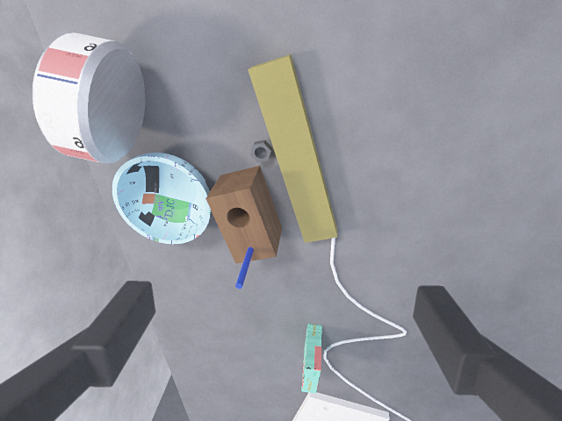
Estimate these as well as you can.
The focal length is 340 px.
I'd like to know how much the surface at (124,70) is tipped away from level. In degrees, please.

90°

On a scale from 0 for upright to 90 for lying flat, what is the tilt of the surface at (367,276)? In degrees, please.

90°

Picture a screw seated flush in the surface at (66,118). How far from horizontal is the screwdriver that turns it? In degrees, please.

90°

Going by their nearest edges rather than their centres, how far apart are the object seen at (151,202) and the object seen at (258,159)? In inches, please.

2 inches

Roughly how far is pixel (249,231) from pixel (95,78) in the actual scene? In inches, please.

6 inches

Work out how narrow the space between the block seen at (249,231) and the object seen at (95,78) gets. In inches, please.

3 inches

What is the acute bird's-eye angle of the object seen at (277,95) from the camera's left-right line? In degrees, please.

73°

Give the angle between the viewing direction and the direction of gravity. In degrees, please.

31°

